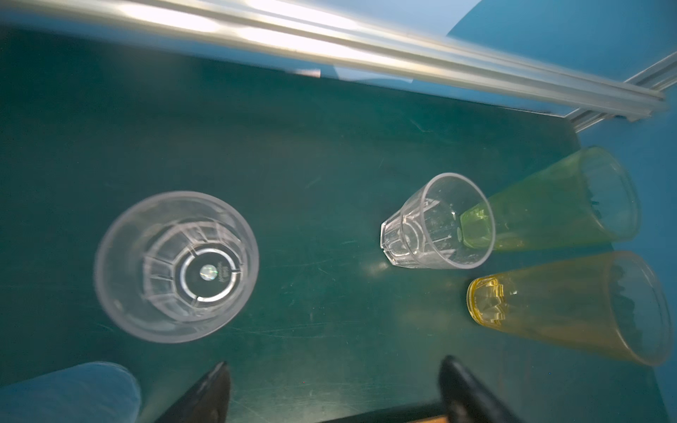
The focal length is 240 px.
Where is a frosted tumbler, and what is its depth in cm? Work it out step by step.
Location: (589, 303)
Edges: (563, 345), (583, 258)
Apparent size = √((583 - 563)² + (345 - 258)²) = 89 px
Physical size ≈ 7.5 cm
Distance = focal length · physical size / apparent size = 240 · 7.5 / 89 = 20.2 cm
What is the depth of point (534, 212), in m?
0.232
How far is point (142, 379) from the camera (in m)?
0.190
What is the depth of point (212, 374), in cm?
8.4
